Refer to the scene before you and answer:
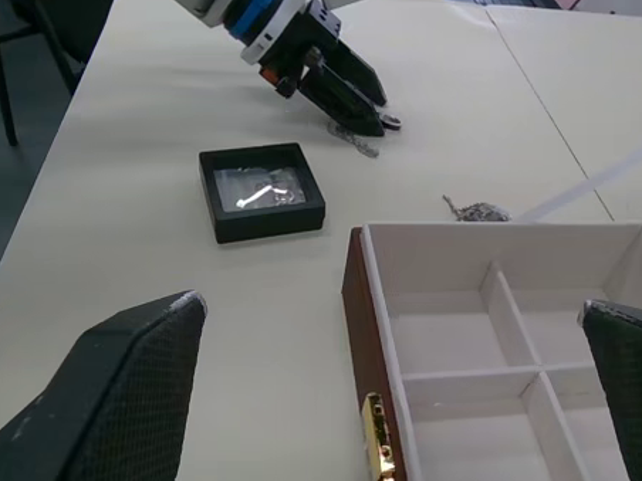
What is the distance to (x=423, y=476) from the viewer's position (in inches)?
9.51

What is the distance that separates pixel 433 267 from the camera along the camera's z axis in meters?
0.30

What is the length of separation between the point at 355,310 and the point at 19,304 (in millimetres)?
179

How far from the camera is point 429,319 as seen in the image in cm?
30.4

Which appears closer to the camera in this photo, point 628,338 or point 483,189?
point 628,338

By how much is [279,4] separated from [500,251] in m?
0.23

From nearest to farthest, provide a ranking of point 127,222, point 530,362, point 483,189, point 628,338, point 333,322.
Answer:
point 628,338
point 530,362
point 333,322
point 127,222
point 483,189

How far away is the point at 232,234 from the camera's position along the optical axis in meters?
0.34

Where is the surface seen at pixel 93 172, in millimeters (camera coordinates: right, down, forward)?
(-152, -45, 382)

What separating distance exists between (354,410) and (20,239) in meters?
0.22

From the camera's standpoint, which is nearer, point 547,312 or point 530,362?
point 530,362

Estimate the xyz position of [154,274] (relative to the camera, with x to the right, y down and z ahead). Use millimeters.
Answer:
(-95, 20, 324)

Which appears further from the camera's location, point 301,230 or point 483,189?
point 483,189

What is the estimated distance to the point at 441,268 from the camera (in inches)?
12.02

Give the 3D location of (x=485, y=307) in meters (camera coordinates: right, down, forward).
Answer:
(0.093, 0.038, 0.311)

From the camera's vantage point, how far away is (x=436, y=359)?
0.939 feet

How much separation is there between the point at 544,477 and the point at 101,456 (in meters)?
0.24

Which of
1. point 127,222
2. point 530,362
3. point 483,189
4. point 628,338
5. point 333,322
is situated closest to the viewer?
point 628,338

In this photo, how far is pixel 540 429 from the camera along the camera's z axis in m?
0.25

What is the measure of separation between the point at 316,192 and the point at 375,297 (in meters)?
0.12

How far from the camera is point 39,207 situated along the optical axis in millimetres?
355

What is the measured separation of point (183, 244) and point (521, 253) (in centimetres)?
19.9

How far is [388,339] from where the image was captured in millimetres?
232
